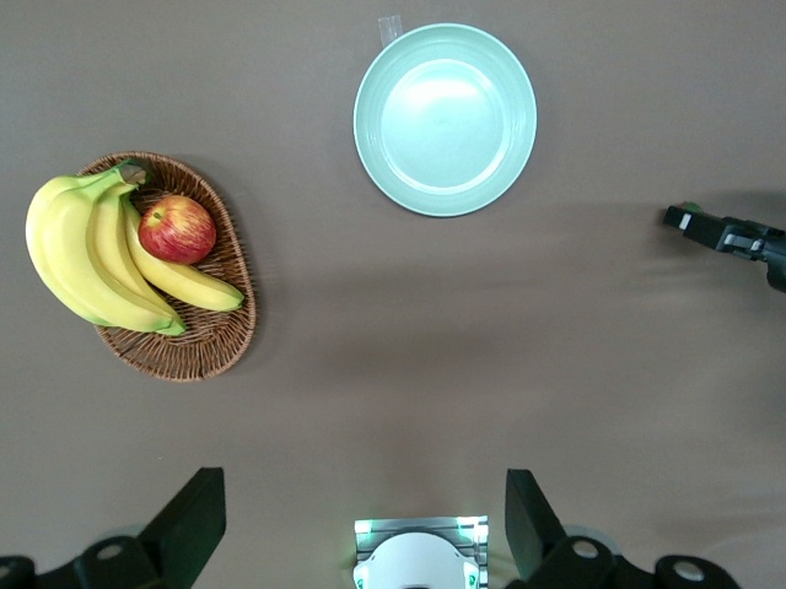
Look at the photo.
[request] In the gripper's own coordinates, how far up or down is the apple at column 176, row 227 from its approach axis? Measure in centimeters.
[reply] The gripper's vertical error to the apple at column 176, row 227, expressed in its own frame, is 10.8 centimeters up.
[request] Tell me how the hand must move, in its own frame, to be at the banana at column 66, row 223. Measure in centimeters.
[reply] It's 30.8 centimeters left, 10.9 centimeters up and 30.0 centimeters forward.
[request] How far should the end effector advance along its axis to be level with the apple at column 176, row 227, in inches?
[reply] Approximately 13.5 inches.
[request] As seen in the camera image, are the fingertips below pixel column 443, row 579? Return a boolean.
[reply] False.
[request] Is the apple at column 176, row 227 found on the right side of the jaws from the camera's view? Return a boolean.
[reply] false
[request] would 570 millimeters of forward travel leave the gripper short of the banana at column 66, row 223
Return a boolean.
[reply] false
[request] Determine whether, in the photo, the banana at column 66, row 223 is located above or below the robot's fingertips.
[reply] In the photo, the banana at column 66, row 223 is above the robot's fingertips.
